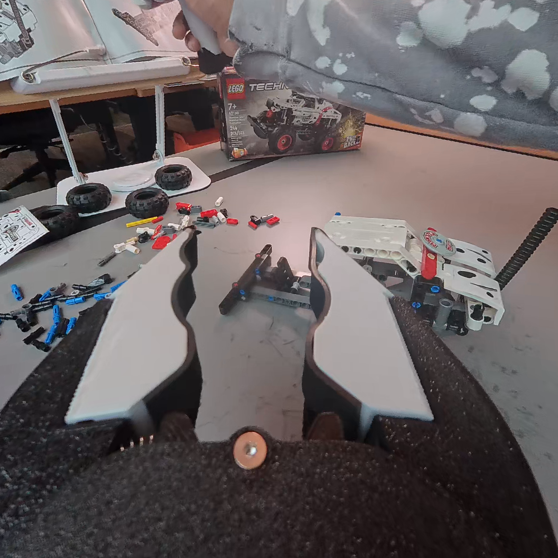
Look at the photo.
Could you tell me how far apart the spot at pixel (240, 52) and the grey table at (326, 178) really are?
23.9 cm

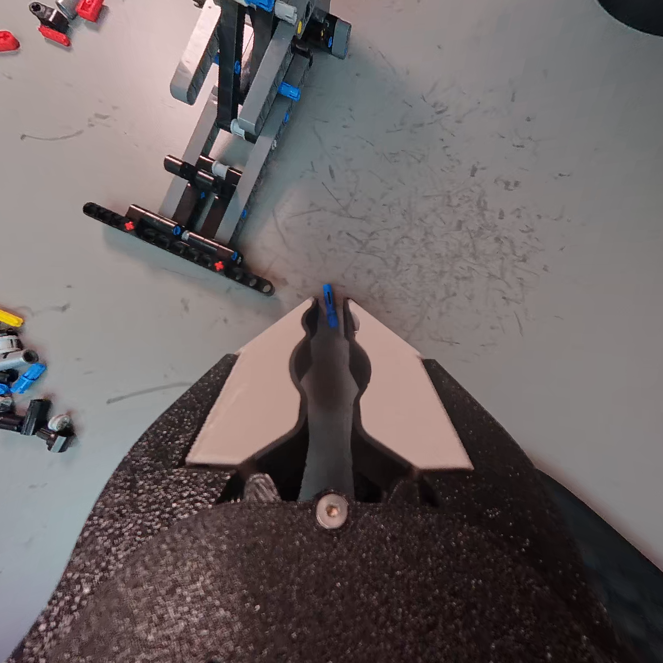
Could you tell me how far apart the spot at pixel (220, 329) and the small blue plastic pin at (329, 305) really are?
6.0 cm

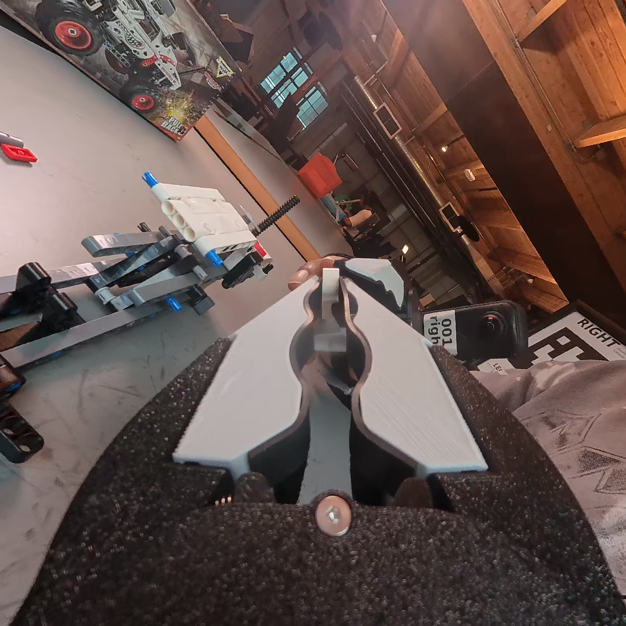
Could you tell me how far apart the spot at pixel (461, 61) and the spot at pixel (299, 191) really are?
330.3 cm

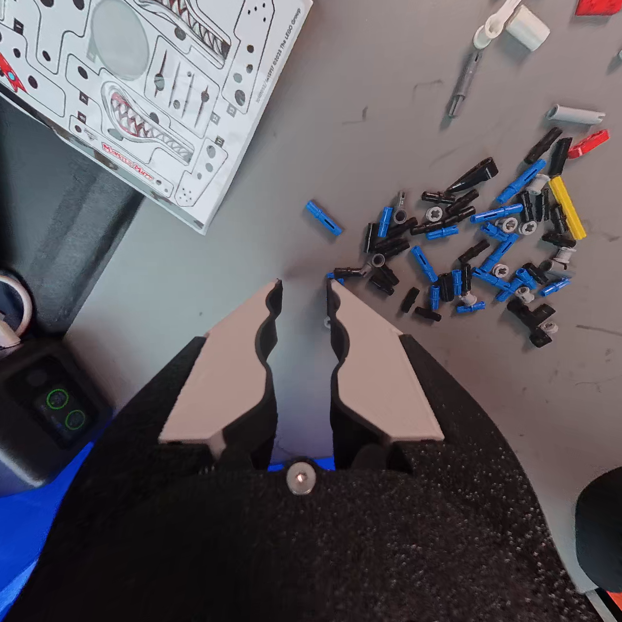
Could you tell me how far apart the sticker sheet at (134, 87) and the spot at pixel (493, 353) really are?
24.5 cm

